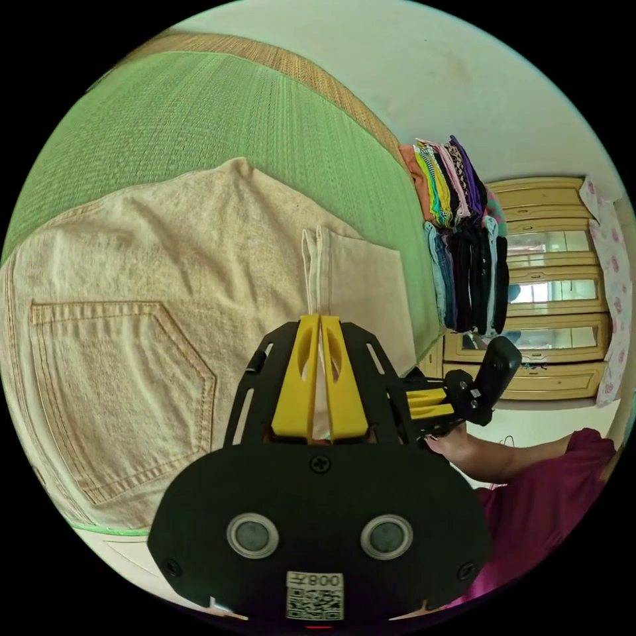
> What's the depth of the point at [209, 389] in this frame?
A. 4.3 inches
B. 2.2 inches
C. 8.3 inches
C.
> Tell me the distance between the point at [307, 232] and the point at [187, 183].
A. 8.5 inches
B. 2.2 inches
C. 4.3 inches
A.
> Please tell me the depth of the point at [257, 289] as seen from the camera.
A. 10.3 inches
B. 22.5 inches
C. 33.2 inches
D. 15.2 inches
A.
> Let me know the depth of the point at [187, 183].
A. 11.5 inches
B. 6.3 inches
B.
> how far is it the point at [198, 379] to the point at [257, 289]
A. 2.9 inches
B. 12.1 inches
C. 5.9 inches
C.
